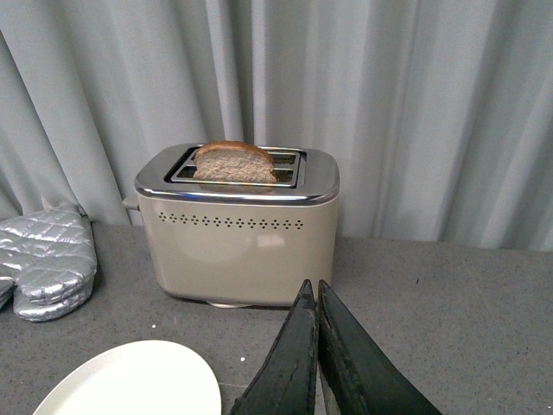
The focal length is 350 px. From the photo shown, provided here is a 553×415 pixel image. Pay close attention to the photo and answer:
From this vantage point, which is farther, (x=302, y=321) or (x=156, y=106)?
(x=156, y=106)

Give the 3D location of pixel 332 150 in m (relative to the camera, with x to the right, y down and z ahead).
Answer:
(0.092, -0.102, 0.577)

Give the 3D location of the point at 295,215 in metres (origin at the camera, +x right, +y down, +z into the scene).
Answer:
(0.020, 0.004, 0.382)

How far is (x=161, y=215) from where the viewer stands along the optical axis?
401 mm

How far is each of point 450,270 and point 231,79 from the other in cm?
45.0

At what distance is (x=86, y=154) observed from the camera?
0.578 m

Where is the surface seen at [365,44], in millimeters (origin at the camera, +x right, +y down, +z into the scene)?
(121, -228, 466)

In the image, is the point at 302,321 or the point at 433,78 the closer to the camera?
the point at 302,321

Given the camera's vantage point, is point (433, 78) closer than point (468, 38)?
No

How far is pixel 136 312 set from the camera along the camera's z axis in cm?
47.3

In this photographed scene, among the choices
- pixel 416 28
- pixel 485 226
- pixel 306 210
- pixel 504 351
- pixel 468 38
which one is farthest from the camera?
pixel 485 226

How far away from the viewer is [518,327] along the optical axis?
442 millimetres

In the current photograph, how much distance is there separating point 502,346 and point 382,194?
296 millimetres

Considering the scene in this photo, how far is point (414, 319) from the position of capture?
454 mm

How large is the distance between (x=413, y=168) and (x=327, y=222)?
0.259 metres

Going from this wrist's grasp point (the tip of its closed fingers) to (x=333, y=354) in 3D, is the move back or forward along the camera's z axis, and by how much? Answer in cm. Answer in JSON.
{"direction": "back", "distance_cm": 2.7}

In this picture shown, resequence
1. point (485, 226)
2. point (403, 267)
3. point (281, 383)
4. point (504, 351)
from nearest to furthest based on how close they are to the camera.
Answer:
point (281, 383) → point (504, 351) → point (403, 267) → point (485, 226)

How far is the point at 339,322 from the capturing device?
7.9 cm

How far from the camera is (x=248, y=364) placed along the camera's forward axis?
0.402m

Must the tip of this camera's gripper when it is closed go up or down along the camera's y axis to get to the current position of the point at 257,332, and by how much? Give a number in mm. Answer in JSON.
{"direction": "down", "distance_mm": 132}

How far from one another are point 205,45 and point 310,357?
53.1 centimetres

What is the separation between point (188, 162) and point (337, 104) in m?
0.248

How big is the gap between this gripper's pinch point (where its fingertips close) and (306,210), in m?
0.280

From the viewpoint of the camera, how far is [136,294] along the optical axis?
0.502 meters

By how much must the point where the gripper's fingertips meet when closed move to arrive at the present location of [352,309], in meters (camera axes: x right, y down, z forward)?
(0.096, 0.112, 0.370)

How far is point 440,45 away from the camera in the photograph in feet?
1.545

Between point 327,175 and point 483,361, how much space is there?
28.5 cm
